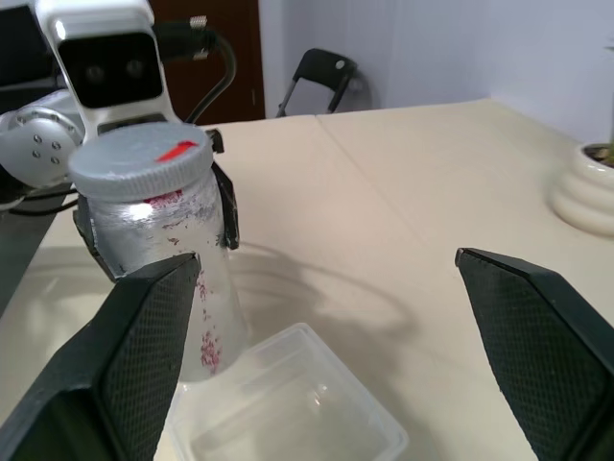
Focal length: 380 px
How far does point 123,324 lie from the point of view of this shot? about 0.064 m
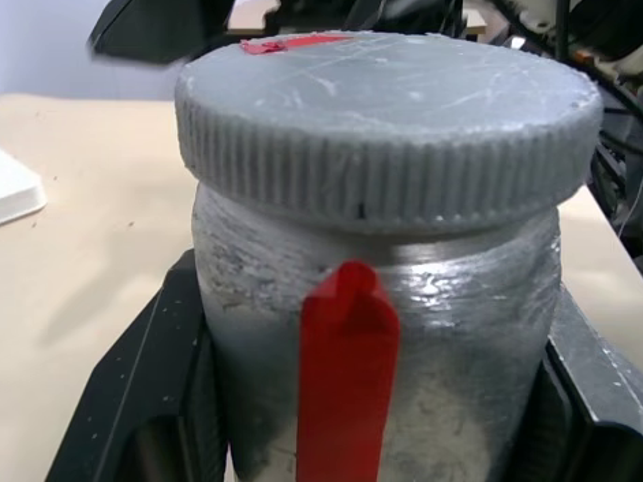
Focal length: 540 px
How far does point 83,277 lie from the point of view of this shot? about 0.370 m
